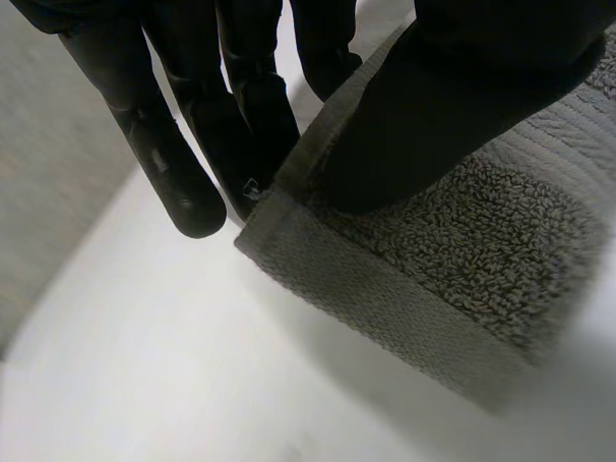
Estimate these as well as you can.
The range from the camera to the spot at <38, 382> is 44.8cm.
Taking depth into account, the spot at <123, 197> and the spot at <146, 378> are 39.0cm apart.
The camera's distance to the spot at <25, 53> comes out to 53.4cm.
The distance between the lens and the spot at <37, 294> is 61.3cm.
